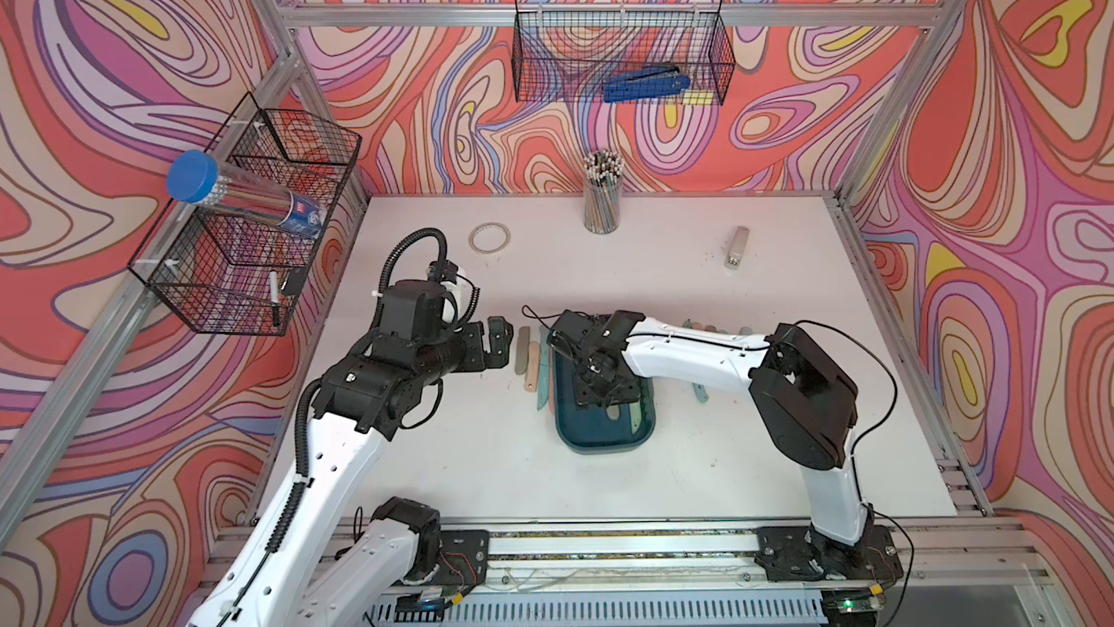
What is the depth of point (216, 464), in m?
0.769
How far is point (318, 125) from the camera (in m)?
0.847
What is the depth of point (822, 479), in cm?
56.8
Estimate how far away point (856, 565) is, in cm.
65.4
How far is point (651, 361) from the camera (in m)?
0.613
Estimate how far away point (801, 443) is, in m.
0.504
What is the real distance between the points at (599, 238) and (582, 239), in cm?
4.0
